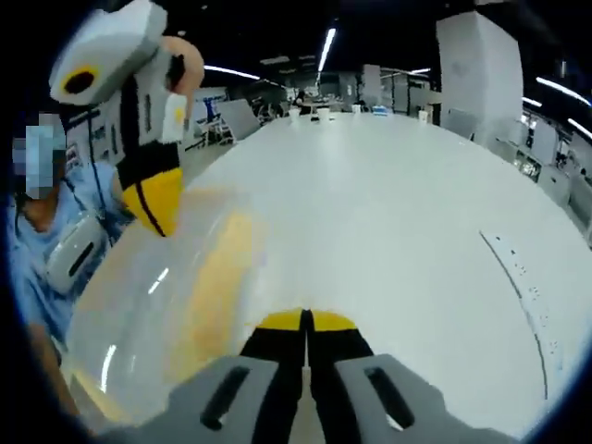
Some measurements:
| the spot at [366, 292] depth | 155 mm. |
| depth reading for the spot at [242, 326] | 143 mm. |
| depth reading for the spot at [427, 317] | 122 mm. |
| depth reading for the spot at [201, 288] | 179 mm. |
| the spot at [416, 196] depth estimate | 256 mm. |
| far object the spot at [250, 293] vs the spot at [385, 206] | The spot at [385, 206]. |
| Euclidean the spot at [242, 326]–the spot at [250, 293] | 34 mm. |
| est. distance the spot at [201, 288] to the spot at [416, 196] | 309 mm. |
